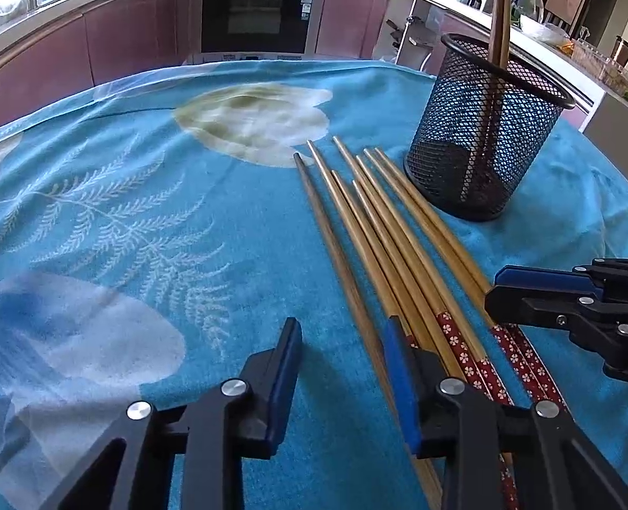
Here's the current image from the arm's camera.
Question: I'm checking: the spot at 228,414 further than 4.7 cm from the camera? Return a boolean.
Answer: True

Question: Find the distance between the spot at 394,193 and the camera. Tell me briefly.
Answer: Roughly 19.4 cm.

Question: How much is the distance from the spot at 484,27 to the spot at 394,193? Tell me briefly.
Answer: Best guess: 102.0 cm.

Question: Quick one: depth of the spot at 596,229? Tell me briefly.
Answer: Approximately 20.5 cm.

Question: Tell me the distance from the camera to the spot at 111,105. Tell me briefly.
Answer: 21.6 cm, roughly.

